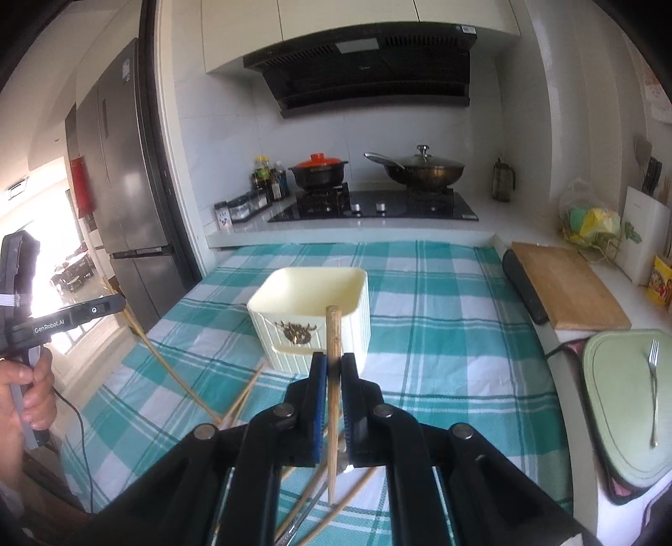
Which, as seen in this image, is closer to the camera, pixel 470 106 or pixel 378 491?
pixel 378 491

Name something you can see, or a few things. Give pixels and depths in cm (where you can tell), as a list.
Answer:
- fridge (126, 177): 80.4 cm
- fork (654, 363)
- wooden cutting board (562, 289)

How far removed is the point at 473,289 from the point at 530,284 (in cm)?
13.7

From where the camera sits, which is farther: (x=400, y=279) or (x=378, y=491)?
(x=400, y=279)

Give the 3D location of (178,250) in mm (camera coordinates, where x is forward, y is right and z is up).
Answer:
(919, -632, 165)

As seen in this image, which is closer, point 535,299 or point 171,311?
point 535,299

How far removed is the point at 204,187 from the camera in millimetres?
882

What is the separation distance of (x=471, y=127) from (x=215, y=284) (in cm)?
123.9

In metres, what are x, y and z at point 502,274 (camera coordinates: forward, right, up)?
(0.541, 0.423, 0.041)

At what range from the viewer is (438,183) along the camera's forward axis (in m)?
0.784

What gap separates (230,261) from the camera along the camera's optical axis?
81.1 cm

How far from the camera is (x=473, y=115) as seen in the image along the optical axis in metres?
0.849

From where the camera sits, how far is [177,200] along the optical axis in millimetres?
784

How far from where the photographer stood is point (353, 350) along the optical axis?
34.3cm

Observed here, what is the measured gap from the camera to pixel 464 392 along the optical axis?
314 millimetres

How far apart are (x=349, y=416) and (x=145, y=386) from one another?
1.648ft

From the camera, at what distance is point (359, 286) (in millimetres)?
388

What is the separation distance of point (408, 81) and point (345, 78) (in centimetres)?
26.2
